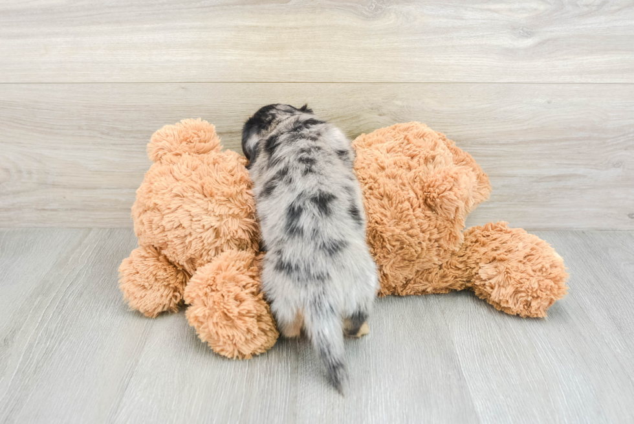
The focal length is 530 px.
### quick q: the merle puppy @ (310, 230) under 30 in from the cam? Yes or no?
Yes

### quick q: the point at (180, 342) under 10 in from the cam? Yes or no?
No

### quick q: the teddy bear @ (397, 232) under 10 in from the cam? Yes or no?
No

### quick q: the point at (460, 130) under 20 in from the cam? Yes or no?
No

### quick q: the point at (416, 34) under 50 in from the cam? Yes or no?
Yes

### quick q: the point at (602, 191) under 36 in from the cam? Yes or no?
Yes

